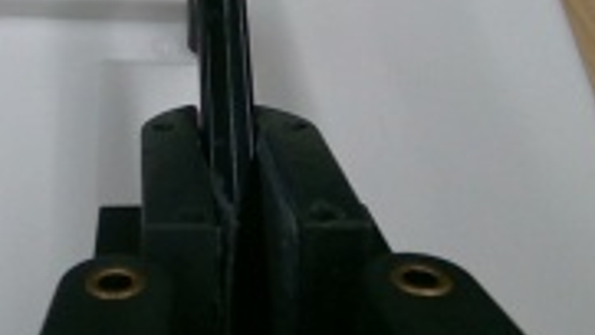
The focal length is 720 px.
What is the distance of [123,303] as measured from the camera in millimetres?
65

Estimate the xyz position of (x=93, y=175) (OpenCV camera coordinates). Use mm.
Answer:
(-41, 2, 141)

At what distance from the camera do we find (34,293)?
124 millimetres

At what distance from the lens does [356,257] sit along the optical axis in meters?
0.077

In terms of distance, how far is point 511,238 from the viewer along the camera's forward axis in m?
0.151

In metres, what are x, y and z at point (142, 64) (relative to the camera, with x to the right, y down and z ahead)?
(-0.035, -0.024, 0.159)

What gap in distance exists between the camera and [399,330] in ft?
0.218

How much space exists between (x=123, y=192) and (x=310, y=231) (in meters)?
0.073

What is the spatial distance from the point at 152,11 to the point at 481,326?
0.385 ft

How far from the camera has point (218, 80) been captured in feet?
0.336

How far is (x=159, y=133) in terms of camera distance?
0.324 ft

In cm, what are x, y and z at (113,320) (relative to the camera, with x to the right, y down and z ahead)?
(-1.6, 1.4, 6.3)

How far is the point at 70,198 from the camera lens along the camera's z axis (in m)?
0.137

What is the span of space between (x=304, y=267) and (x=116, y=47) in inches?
3.95

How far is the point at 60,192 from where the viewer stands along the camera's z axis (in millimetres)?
138

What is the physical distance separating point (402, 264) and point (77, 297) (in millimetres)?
32
